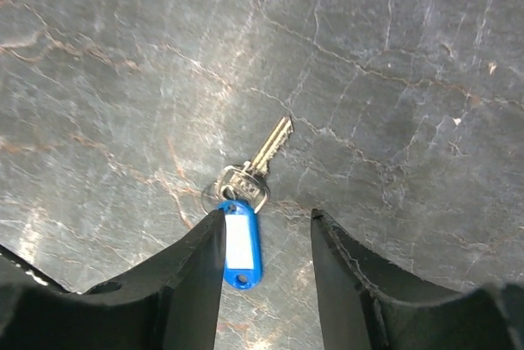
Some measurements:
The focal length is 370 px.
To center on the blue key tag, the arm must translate left.
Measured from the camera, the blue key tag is 191 mm away.
